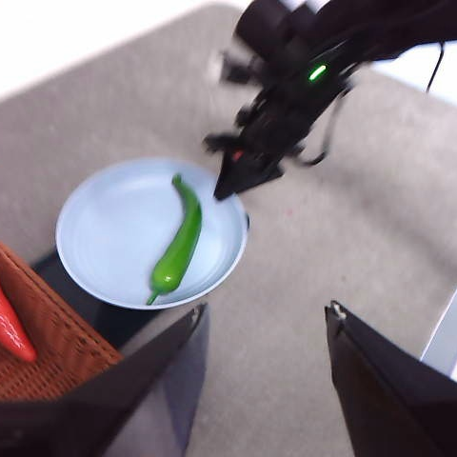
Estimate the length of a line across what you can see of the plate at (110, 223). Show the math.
Real span ≈ 23.9 cm
Edges: (55, 234), (247, 234)
Apparent span = 247 − 55 = 192 px
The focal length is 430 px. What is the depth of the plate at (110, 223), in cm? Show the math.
Depth = focal length × real span ÷ apparent span = 430 × 23.9 ÷ 192 = 53.5 cm
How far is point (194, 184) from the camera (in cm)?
64.5
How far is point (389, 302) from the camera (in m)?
0.557
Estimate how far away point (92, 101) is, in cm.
75.3
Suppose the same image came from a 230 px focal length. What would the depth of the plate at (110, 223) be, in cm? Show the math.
Depth = focal length × real span ÷ apparent span = 230 × 23.9 ÷ 192 = 28.6 cm
